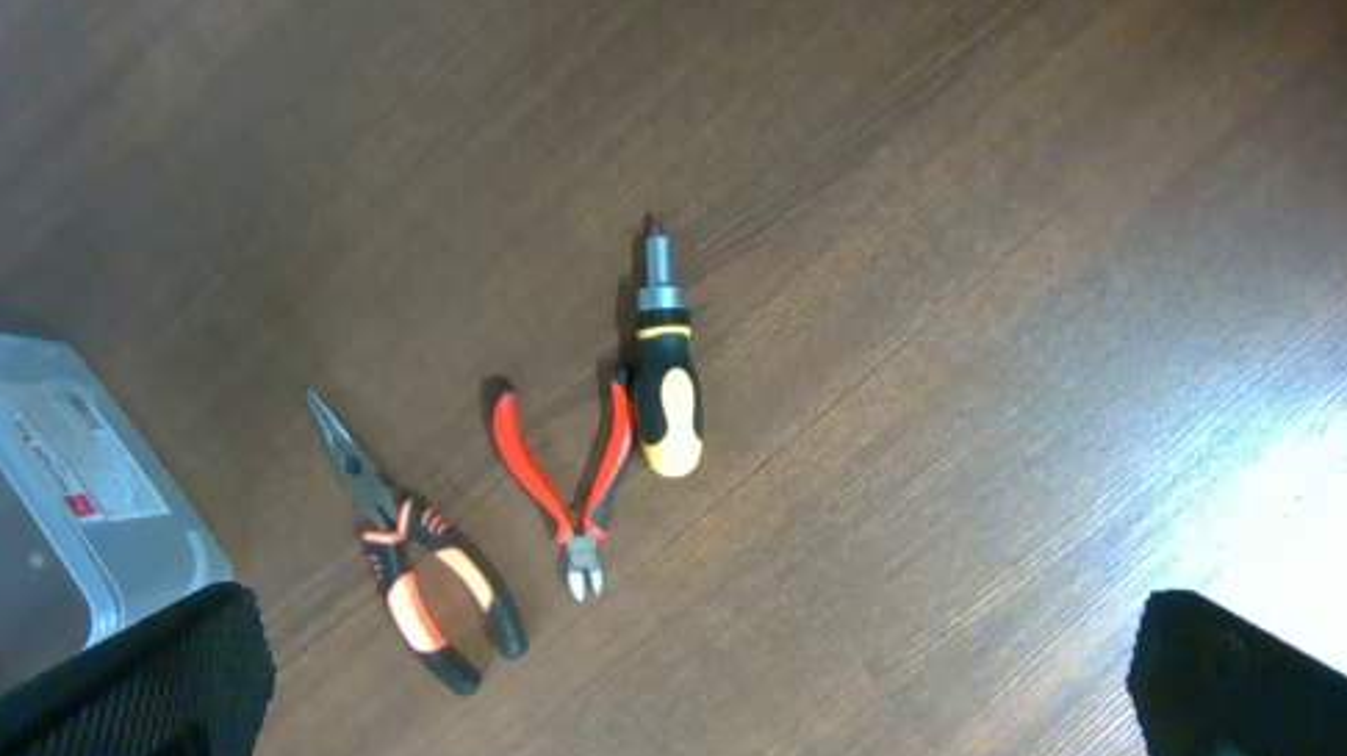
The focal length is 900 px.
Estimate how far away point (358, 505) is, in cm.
43.3
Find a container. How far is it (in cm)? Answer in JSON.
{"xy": [76, 558], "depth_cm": 36.4}
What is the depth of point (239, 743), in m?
0.09
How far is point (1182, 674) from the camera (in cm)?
8.6
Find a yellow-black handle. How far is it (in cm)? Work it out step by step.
Pixel: (666, 380)
Opposite edges: (669, 311), (669, 474)
Size in pixels = 474 − 311 = 163 px
Actual size ≈ 7.3 cm
Distance from the camera = focal length × actual size ÷ size in pixels = 900 × 7.3 ÷ 163 = 40.3 cm
